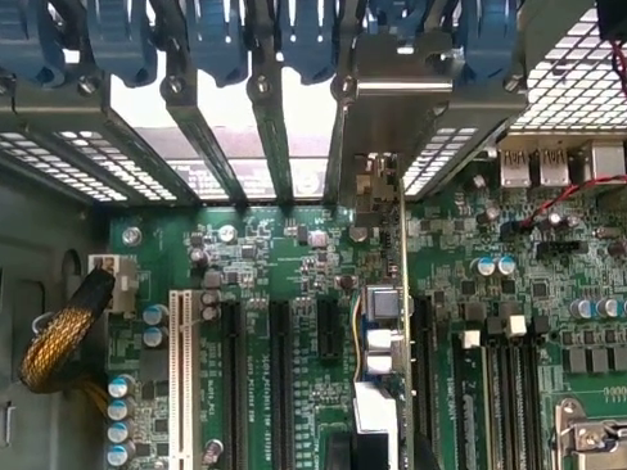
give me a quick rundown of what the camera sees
It's the inside of an open computer case, looking down at a green circuit board full of slots and small components. An expansion card stands upright near the middle, held by a metal bracket at the back of the case. Blue plastic clips run along the top, and a cable in a braided sleeve comes in on the left.

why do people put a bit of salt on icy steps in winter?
Salt lowers the freezing point of water, so the ice melts and the steps get less slippery.

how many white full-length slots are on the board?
One

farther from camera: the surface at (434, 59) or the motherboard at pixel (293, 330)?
The motherboard at pixel (293, 330)

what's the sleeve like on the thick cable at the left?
Black and gold braided mesh

